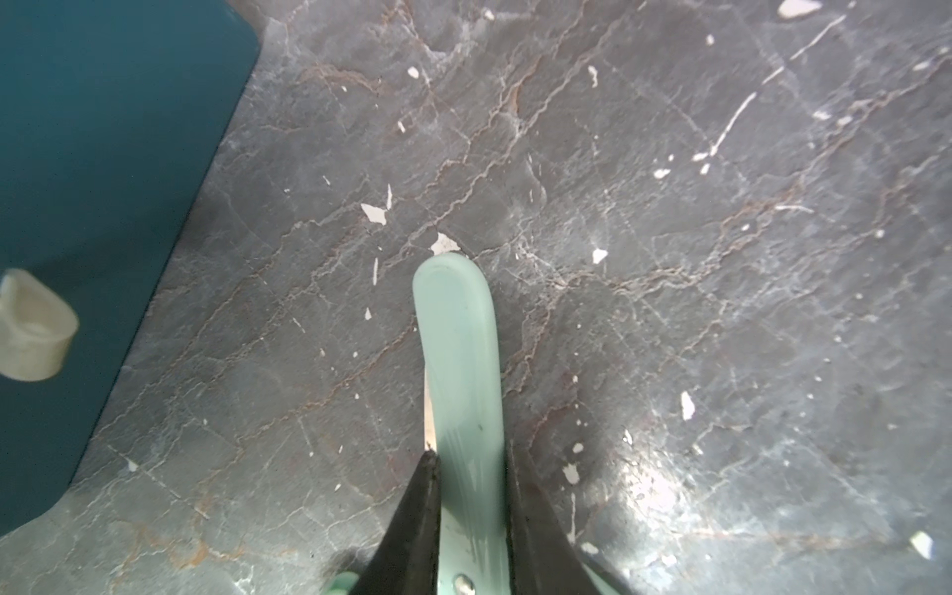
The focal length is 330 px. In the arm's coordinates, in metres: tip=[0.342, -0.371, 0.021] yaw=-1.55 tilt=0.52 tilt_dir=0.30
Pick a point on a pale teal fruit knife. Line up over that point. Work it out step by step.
Pale teal fruit knife: pixel (464, 370)
Where the gripper would land: (475, 473)
Gap right in the picture ≈ -0.001 m
Gap up in the picture ≈ 0.029 m
Picture right, in the arm's axes = (cos(yaw), sin(yaw)) = (cos(-1.55), sin(-1.55)) = (0.021, -1.000)
Picture up, in the arm's axes = (-sin(yaw), cos(yaw)) = (1.000, 0.021)
Move = gap right × picture right + gap up × picture up = -0.001 × (0.021, -1.000) + 0.029 × (1.000, 0.021) = (0.029, 0.002) m
New position = tip + move = (0.342, -0.371) + (0.029, 0.002) = (0.371, -0.369) m
Distance to move = √(0.029² + 0.002²) = 0.029 m
Lined up before moving (within 0.02 m)? 0.029 ≥ 0.02, so no
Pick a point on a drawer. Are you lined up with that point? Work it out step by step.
Drawer: pixel (102, 154)
Where the gripper would land: (475, 473)
Gap right in the picture ≈ -0.098 m
Gap up in the picture ≈ 0.083 m
Picture right, in the arm's axes = (cos(yaw), sin(yaw)) = (cos(-1.55), sin(-1.55)) = (0.021, -1.000)
Picture up, in the arm's axes = (-sin(yaw), cos(yaw)) = (1.000, 0.021)
Move = gap right × picture right + gap up × picture up = -0.098 × (0.021, -1.000) + 0.083 × (1.000, 0.021) = (0.081, 0.100) m
New position = tip + move = (0.342, -0.371) + (0.081, 0.100) = (0.423, -0.271) m
Distance to move = √(0.081² + 0.100²) = 0.129 m
Lined up (within 0.02 m)? 0.129 ≥ 0.02, so no
